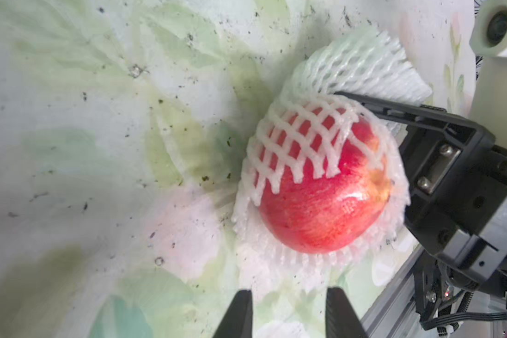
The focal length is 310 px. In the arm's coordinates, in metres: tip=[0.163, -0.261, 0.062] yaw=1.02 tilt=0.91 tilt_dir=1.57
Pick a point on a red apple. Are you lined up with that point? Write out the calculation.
Red apple: pixel (319, 213)
Where the gripper would land if lowered vertically: (194, 254)
Offset right in the picture ≈ 0.028 m
Offset up in the picture ≈ 0.019 m
Picture right, in the arm's axes = (cos(yaw), sin(yaw)) = (cos(1.02), sin(1.02)) = (0.523, 0.852)
Picture up, in the arm's axes = (-sin(yaw), cos(yaw)) = (-0.852, 0.523)
Move = offset right * picture right + offset up * picture up = 0.028 * (0.523, 0.852) + 0.019 * (-0.852, 0.523) = (-0.002, 0.034) m
Goal = tip + move = (0.163, -0.261) + (-0.002, 0.034) = (0.161, -0.227) m
Distance to move = sqrt((-0.002)^2 + 0.034^2) = 0.034 m
Lined up (within 0.02 m)? 0.034 >= 0.02, so no
